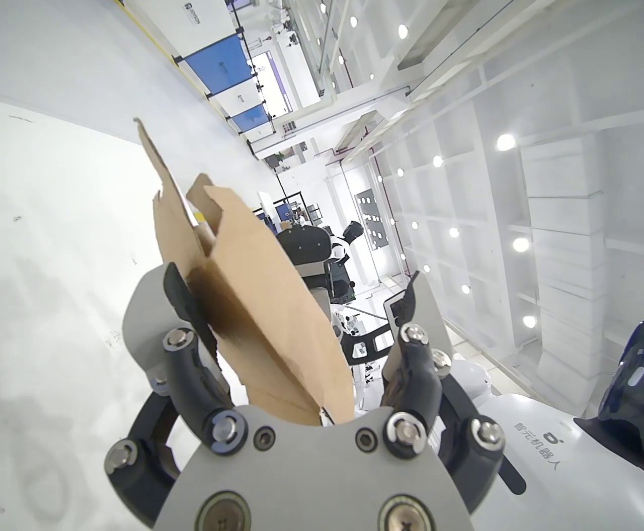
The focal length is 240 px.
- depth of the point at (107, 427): 0.24 meters
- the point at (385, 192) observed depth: 7.30 meters
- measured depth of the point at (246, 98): 4.79 meters
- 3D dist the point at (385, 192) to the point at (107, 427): 7.89 meters
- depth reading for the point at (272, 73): 5.39 meters
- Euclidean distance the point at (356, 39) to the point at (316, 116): 1.93 meters
